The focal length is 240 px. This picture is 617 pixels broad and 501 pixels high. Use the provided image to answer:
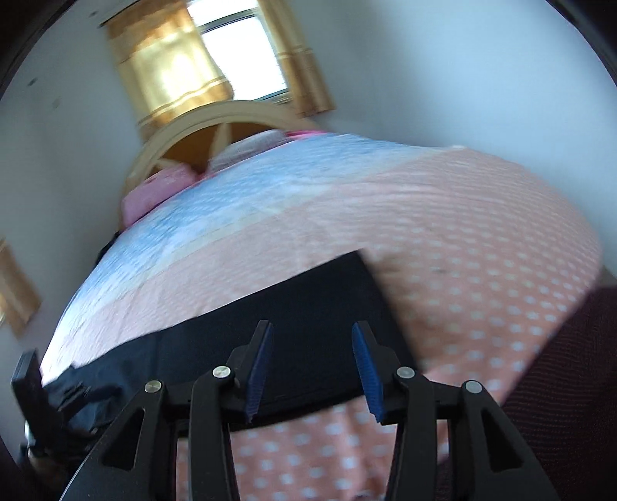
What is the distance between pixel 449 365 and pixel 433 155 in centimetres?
48.6

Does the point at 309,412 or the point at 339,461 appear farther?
the point at 309,412

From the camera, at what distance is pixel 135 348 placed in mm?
249

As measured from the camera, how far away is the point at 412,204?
1.013ft

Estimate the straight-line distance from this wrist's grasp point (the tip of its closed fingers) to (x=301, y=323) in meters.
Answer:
0.076

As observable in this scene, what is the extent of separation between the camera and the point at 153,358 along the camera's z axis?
0.745 ft

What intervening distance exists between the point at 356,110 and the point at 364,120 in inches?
4.82

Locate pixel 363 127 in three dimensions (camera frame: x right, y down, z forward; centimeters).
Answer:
(46.9, -123.5, 183.6)

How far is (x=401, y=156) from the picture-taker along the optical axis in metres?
0.532

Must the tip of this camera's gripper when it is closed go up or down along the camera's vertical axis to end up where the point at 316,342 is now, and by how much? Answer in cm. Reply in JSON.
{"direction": "down", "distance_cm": 2.6}

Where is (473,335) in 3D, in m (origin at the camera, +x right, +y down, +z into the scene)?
(0.129, 0.055, 0.150)

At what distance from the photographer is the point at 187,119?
1394 millimetres

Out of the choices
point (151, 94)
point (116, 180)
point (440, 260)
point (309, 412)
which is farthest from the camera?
point (116, 180)

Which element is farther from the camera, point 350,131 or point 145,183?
point 350,131

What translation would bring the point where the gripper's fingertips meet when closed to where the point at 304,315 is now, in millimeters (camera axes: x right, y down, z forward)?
(-8, 8, 80)

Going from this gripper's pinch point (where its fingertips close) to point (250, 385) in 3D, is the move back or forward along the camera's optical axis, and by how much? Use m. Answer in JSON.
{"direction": "back", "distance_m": 0.056}

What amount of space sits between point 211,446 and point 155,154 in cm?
209.2

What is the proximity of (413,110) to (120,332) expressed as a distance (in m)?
1.952

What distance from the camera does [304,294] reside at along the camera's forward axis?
8.95 inches

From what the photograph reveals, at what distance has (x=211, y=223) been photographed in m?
0.582

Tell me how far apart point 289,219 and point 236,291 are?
0.186 m

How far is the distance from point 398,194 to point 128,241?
1238 mm

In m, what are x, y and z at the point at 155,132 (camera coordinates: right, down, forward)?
(-1.255, -1.066, 1.380)

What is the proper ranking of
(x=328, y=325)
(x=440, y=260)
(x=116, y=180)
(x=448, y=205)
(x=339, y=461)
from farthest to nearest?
1. (x=116, y=180)
2. (x=448, y=205)
3. (x=440, y=260)
4. (x=328, y=325)
5. (x=339, y=461)

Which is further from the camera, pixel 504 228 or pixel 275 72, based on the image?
pixel 275 72

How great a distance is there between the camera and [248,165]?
1117mm

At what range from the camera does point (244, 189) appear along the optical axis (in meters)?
0.740
